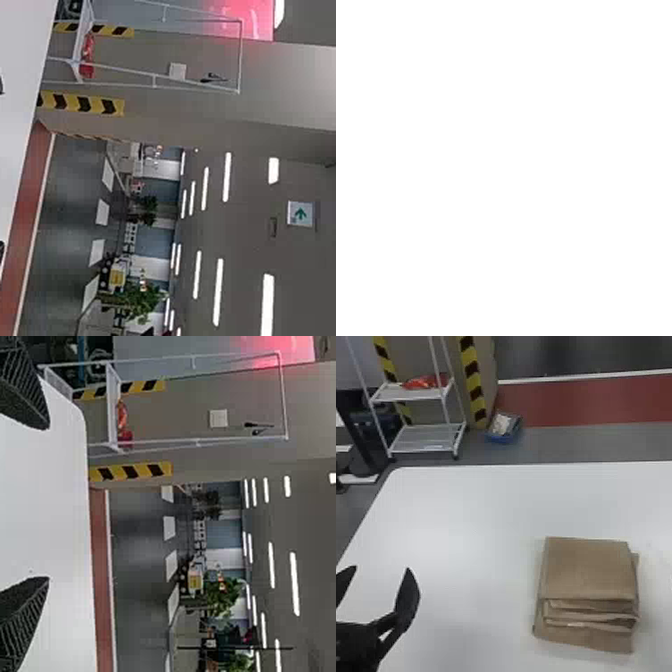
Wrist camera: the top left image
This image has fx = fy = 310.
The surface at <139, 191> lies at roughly 14.300 m from the camera.
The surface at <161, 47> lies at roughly 2.374 m from the camera.
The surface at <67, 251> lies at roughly 4.360 m from the camera.
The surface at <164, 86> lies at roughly 2.168 m from the camera.
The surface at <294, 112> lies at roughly 2.307 m from the camera.
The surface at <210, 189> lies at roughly 8.413 m from the camera.
